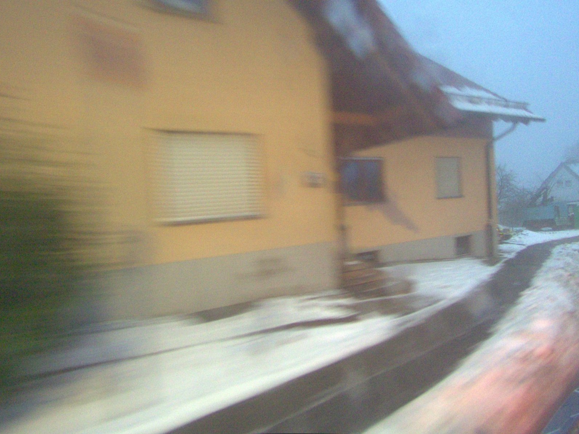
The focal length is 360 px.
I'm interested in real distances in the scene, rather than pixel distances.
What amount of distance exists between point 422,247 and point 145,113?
28.0 feet

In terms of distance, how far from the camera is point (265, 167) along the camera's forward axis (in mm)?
5567

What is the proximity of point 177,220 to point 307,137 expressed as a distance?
242 cm

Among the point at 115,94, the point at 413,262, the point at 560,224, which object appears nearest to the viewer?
the point at 115,94

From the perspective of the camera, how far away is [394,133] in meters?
7.17

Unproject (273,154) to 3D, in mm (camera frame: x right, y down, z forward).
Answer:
(-252, -928, 5591)

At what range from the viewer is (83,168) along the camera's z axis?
4.46 metres

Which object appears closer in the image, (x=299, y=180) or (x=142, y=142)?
(x=142, y=142)

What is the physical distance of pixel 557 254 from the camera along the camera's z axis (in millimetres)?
12654

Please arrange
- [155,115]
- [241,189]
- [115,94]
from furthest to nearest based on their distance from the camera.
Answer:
[241,189]
[155,115]
[115,94]

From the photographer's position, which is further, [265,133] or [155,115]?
[265,133]

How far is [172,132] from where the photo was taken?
196 inches

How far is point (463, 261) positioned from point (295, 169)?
22.4 ft

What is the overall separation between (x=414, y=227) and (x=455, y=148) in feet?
9.64

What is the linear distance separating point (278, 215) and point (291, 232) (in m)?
0.35

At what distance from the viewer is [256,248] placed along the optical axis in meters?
5.50

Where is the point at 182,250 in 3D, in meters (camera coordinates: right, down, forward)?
(-1.47, 0.44, 4.98)

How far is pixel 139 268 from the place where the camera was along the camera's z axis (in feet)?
15.5

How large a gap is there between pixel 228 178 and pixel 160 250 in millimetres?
1363

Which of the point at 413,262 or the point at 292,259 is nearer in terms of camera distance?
the point at 292,259

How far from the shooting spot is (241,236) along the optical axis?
17.6 feet

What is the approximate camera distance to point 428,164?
1065 cm

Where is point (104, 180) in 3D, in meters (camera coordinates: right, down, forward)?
(-2.32, -0.44, 4.55)
